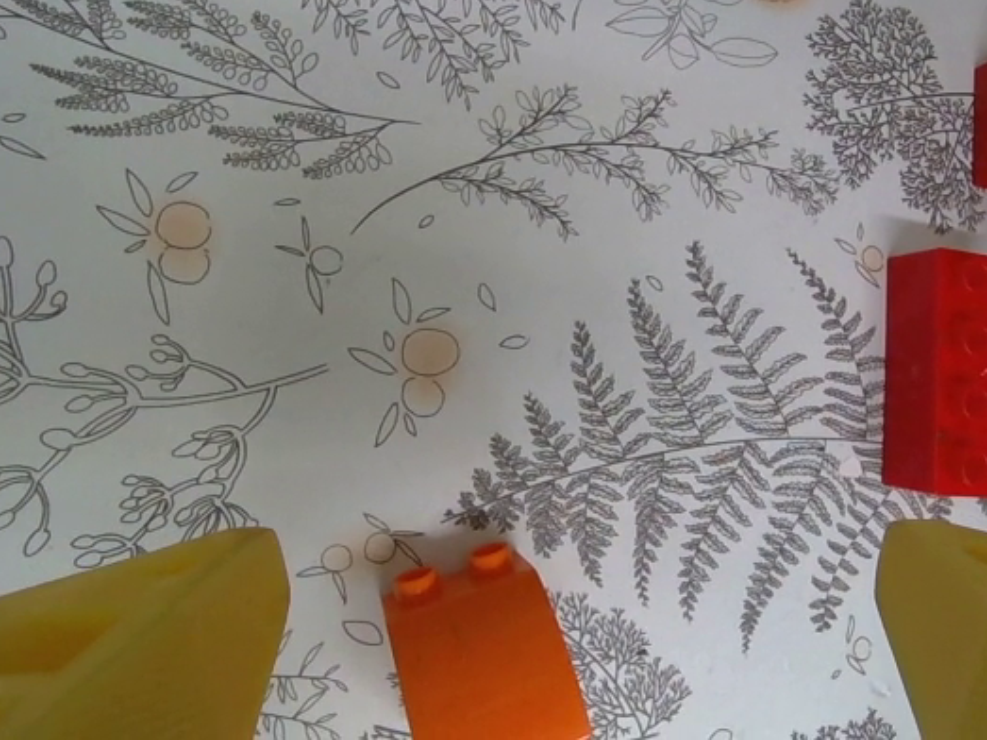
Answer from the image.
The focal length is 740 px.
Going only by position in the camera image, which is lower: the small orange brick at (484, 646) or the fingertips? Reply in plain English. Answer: In the camera image, the small orange brick at (484, 646) appears lower than the fingertips.
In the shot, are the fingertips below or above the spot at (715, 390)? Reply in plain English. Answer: In the shot, the fingertips are below the spot at (715, 390).
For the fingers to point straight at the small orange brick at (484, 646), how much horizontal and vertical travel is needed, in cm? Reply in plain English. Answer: Go 1.8 cm to the left and 5.0 cm down.
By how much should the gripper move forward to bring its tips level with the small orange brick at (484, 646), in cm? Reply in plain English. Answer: 2.6 cm or so.
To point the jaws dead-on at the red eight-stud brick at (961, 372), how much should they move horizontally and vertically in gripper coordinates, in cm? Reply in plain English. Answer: In gripper coordinates, pointing the fingers straight at the red eight-stud brick at (961, 372) calls for a shift of 9.9 cm to the right and 3.0 cm down.
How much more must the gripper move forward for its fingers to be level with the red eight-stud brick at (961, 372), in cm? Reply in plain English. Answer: The red eight-stud brick at (961, 372): 9.1 cm.
